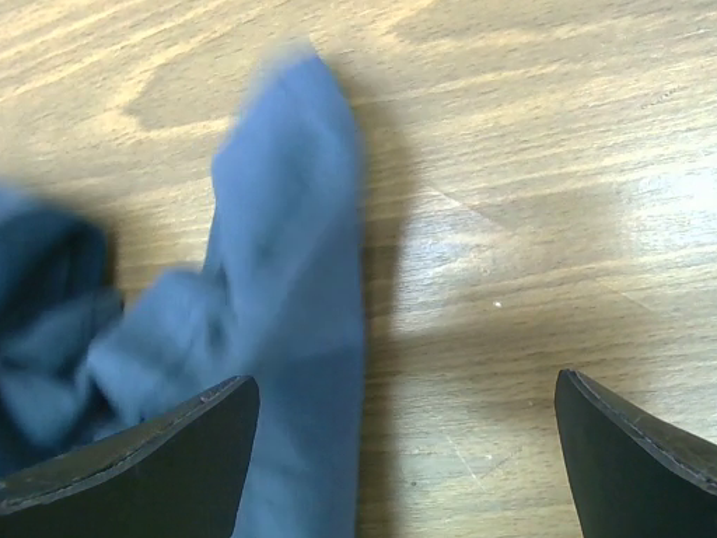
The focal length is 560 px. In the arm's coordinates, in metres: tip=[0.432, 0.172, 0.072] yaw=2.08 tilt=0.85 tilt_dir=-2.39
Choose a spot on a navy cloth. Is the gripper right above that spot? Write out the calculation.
Navy cloth: pixel (72, 370)
Where the gripper would land: (441, 365)
Error right in the picture ~ -0.140 m
Error up in the picture ~ -0.004 m
Picture right, in the arm's axes = (cos(yaw), sin(yaw)) = (cos(2.08), sin(2.08)) = (-0.487, 0.873)
Picture up, in the arm's axes = (-sin(yaw), cos(yaw)) = (-0.873, -0.487)
Move = error right * picture right + error up * picture up = -0.140 * (-0.487, 0.873) + (-0.004) * (-0.873, -0.487) = (0.072, -0.120) m
New position = tip + move = (0.432, 0.172) + (0.072, -0.120) = (0.504, 0.052) m
Distance to move = sqrt(0.072**2 + (-0.120)**2) = 0.140 m
Lined up (within 0.02 m)? 0.140 >= 0.02, so no
